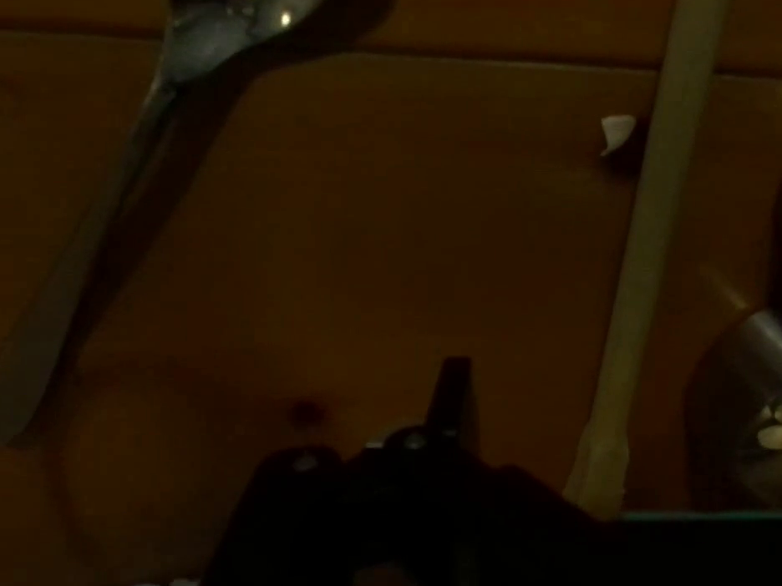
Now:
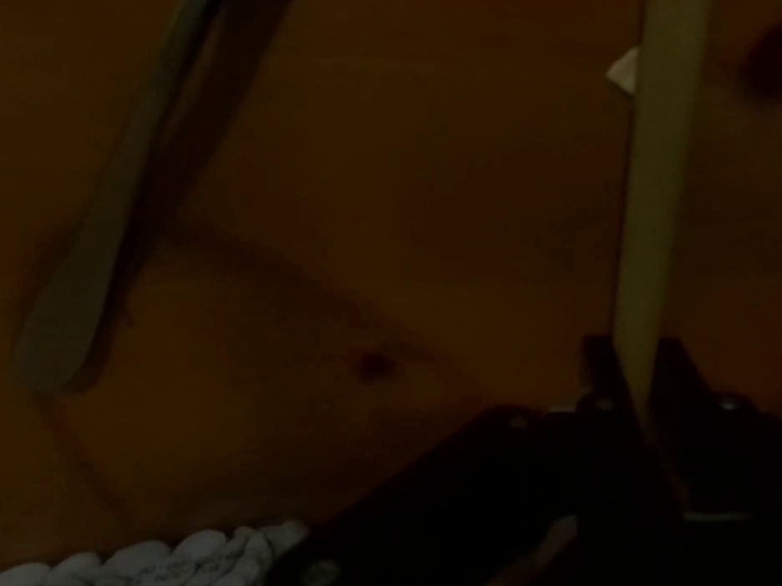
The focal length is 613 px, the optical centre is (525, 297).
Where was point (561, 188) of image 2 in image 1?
[464, 250]
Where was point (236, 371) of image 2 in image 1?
[176, 424]
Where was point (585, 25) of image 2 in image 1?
[473, 122]
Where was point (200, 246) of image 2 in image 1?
[146, 309]
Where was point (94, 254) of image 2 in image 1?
[49, 319]
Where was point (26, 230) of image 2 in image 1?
out of view
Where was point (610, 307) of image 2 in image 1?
[515, 352]
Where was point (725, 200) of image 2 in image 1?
[603, 257]
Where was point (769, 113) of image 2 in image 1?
[629, 186]
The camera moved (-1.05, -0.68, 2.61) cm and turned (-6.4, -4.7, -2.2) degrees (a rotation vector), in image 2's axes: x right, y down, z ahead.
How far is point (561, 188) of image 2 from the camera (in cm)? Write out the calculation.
Match in image 1: (464, 250)
Lens distortion: small
Corrected for the turn = (464, 250) rotated by (6.4, 4.7, 2.2) degrees = (517, 179)
Parallax in x = 517 − 561 = -44 px
Pixels from centre = 517 − 525 = -8 px
Depth = (focal length × move right − pixels from centre × move ahead) / parallax = (613 × (-1.05) − (-8) × 2.61) / (-44) = (-643.65 − (-20.88)) / (-44) = -622.77 / (-44) = 14.2 cm
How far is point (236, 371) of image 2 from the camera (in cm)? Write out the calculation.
Match in image 1: (176, 424)
Lens distortion: small
Corrected for the turn = (176, 424) rotated by (6.4, 4.7, 2.2) degrees = (241, 338)
Parallax in y = 338 − 371 = -33 px
Pixels from centre = 338 − 297 = 41 px
Depth = (focal length × move down − pixels from centre × move ahead) / parallax = (613 × (-0.68) − 41 × 2.61) / (-33) = (-416.84 − 107.01) / (-33) = -523.85 / (-33) = 15.9 cm
